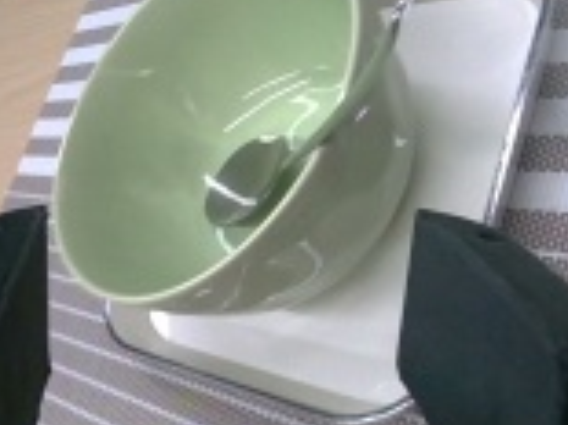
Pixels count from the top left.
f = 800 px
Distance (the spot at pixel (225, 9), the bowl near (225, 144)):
4.9cm
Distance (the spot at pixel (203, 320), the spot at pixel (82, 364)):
7.3cm
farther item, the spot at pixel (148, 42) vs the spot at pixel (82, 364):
The spot at pixel (82, 364)
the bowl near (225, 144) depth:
29.1cm
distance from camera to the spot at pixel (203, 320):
28.6cm
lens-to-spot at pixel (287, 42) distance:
27.1cm
